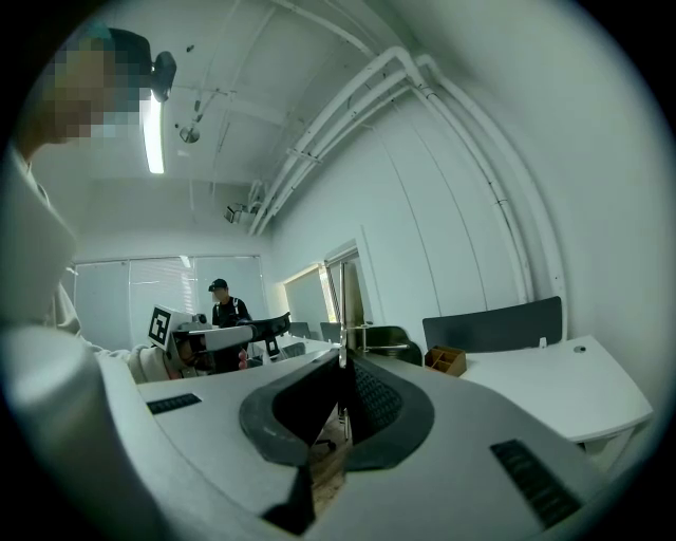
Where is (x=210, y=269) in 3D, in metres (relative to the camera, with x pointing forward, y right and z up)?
(2.379, -2.258, 0.005)

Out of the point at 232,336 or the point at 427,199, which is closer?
the point at 232,336

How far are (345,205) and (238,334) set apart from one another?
1.544 meters

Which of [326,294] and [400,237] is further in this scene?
[326,294]

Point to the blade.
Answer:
[342, 315]

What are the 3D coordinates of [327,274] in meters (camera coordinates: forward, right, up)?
(2.052, -0.137, -0.051)

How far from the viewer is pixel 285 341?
220.2 cm

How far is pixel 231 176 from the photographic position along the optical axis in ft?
7.760

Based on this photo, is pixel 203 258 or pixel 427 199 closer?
pixel 427 199

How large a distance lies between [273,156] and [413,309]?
2893 millimetres

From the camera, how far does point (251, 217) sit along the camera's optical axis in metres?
2.671

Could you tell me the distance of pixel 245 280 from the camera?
8.785 ft

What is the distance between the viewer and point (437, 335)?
86.4cm

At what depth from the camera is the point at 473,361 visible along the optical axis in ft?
2.055

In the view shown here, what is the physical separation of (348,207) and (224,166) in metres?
2.413

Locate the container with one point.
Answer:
[447, 361]

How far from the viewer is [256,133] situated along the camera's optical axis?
1.712 meters

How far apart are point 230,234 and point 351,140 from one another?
2.593m

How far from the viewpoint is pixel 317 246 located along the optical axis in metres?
1.929
